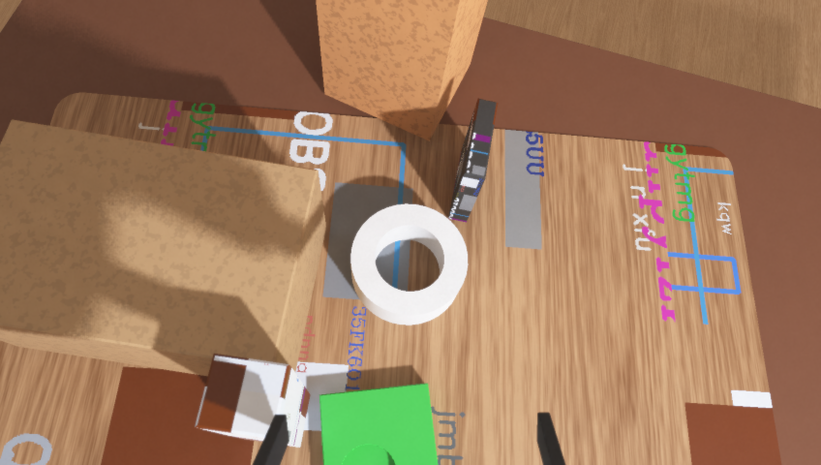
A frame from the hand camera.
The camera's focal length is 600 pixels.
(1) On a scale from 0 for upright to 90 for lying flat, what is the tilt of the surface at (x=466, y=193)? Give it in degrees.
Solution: ~0°.
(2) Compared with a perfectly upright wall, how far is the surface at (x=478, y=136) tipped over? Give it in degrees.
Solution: ~89°.
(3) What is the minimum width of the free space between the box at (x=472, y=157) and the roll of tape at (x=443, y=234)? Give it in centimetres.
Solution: ~0.8 cm.
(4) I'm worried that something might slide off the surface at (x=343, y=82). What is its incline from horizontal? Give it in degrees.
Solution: ~90°.
